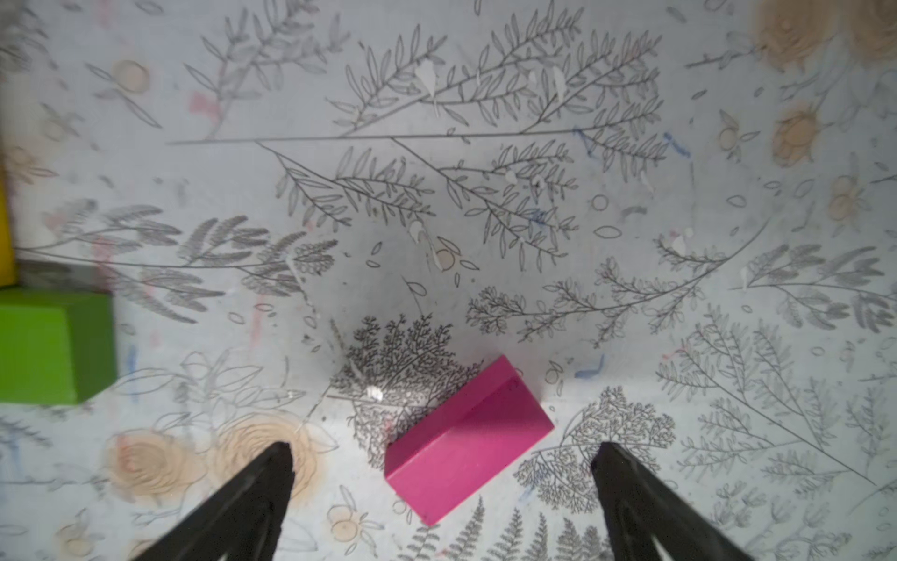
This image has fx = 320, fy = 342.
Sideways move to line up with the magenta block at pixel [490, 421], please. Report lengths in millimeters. 16 mm to the right
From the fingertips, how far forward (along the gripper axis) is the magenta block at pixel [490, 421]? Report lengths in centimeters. 1.9 cm
